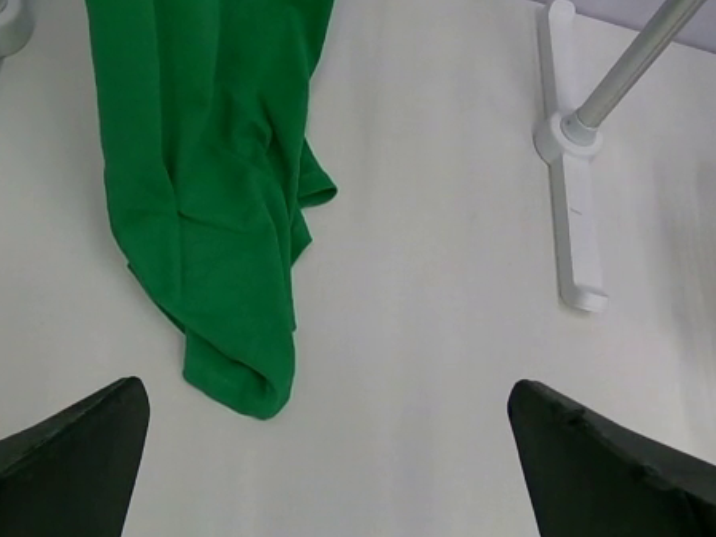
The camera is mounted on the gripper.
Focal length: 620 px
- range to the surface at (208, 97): 39 centimetres
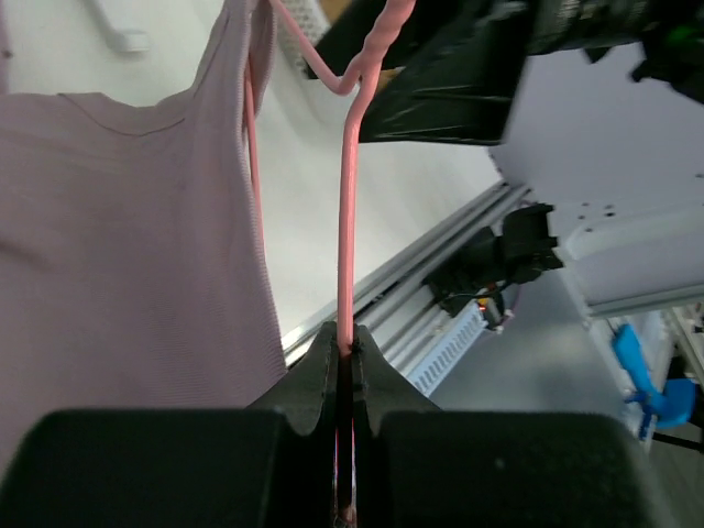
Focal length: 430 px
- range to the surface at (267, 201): 47 centimetres
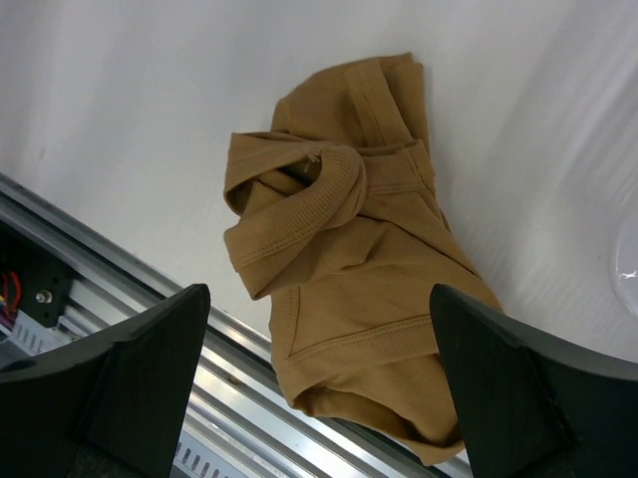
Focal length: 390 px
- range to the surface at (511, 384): 9 centimetres
